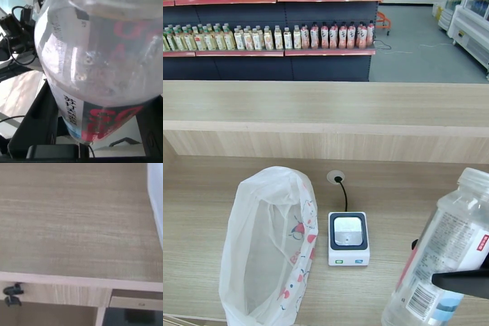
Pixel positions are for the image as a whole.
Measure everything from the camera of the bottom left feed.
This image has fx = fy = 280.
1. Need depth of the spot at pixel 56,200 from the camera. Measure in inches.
Depth: 18.1 in.
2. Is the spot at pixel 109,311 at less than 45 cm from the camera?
no
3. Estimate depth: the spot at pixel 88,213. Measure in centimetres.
44.6 cm, roughly.
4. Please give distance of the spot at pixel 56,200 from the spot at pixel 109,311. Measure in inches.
Roughly 29.3 in.
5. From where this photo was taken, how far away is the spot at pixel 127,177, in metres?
About 0.494 m from the camera.
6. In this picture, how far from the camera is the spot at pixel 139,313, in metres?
About 1.108 m.
